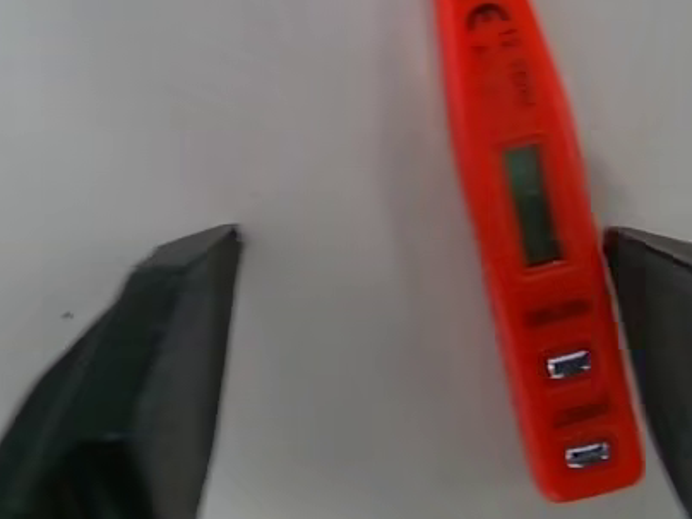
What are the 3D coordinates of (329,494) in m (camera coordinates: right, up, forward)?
(-0.002, -0.035, 0.103)

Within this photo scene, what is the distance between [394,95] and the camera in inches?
3.75

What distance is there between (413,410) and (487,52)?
0.05 metres

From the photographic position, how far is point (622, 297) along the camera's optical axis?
9.8 centimetres

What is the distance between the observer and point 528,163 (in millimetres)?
87

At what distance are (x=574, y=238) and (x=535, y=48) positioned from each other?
0.03 meters

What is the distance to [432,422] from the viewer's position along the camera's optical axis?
10.5 centimetres

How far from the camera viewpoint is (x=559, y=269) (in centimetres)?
9.0

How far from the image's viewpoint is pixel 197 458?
83mm

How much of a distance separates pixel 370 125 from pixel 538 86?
2.4cm

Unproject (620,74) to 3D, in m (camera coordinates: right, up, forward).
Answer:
(0.040, 0.027, 0.096)

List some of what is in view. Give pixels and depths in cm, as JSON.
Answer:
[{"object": "slim orange screwdriver", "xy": [526, 155], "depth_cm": 8.7}]

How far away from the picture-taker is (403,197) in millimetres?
99

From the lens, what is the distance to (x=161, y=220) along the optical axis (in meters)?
0.10
